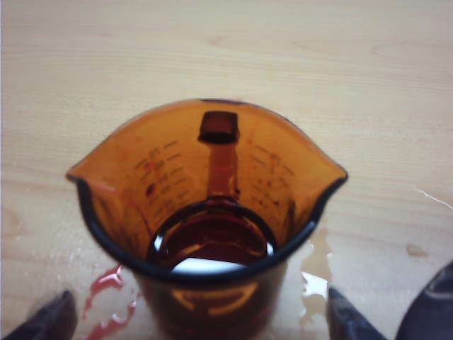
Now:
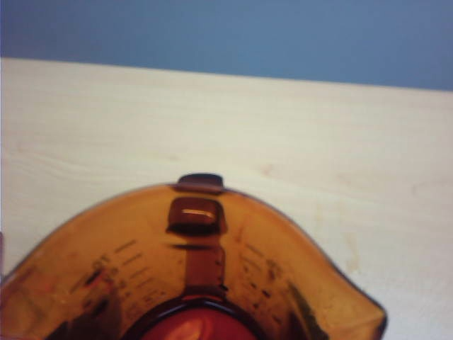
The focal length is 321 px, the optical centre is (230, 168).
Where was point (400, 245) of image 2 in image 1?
[358, 92]
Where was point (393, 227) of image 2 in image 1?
[351, 78]
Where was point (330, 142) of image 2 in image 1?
[286, 16]
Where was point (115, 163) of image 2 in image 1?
[39, 42]
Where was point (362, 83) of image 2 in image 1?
out of view
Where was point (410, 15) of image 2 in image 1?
out of view
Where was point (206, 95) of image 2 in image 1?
out of view
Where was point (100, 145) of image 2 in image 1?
[23, 29]
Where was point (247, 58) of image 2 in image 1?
out of view
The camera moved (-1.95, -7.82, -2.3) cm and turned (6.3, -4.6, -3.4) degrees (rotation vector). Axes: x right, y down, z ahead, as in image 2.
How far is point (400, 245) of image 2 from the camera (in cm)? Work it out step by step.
In image 1: (358, 92)
Lens distortion: small
With the camera's turn undone = (358, 92) rotated by (-6.3, 4.6, 3.4) degrees = (390, 135)
Parallax in y = 135 - 245 = -110 px
Pixels from centre = 135 - 168 = -33 px
Depth = (focal length * move down - pixels from centre * move ahead) / parallax = (321 * (-7.82) - (-33) * (-2.3)) / (-110) = (-2510.22 - 75.9) / (-110) = -2586.12 / (-110) = 23.5 cm
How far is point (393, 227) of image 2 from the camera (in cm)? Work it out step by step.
In image 1: (351, 78)
Lens distortion: small
With the camera's turn undone = (351, 78) rotated by (-6.3, 4.6, 3.4) degrees = (382, 121)
Parallax in y = 121 - 227 = -106 px
Pixels from centre = 121 - 168 = -47 px
Depth = (focal length * move down - pixels from centre * move ahead) / parallax = (321 * (-7.82) - (-47) * (-2.3)) / (-106) = (-2510.22 - 108.1) / (-106) = -2618.32 / (-106) = 24.7 cm
